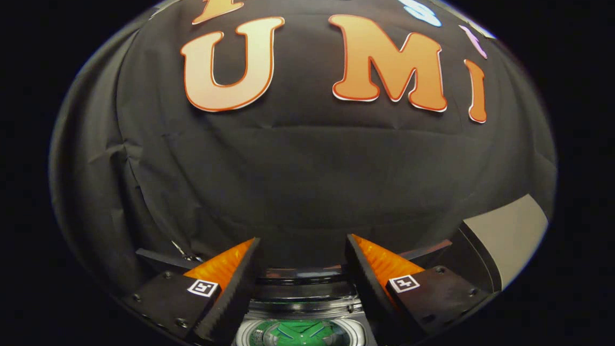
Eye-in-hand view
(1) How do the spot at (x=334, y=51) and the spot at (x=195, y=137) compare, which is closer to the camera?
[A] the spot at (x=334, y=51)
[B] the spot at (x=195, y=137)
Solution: A
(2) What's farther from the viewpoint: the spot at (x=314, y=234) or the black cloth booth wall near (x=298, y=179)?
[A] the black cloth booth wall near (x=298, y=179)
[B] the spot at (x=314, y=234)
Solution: B
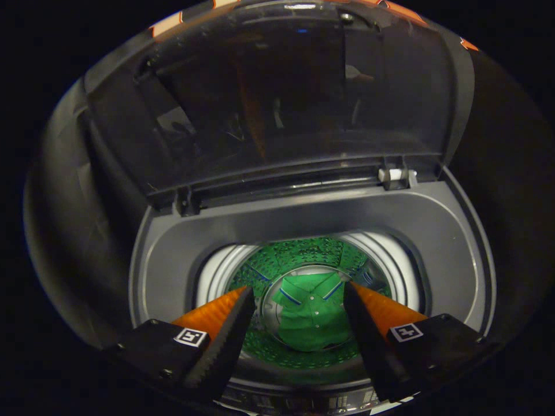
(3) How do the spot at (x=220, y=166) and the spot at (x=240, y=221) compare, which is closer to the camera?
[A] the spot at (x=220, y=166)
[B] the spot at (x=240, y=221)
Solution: B
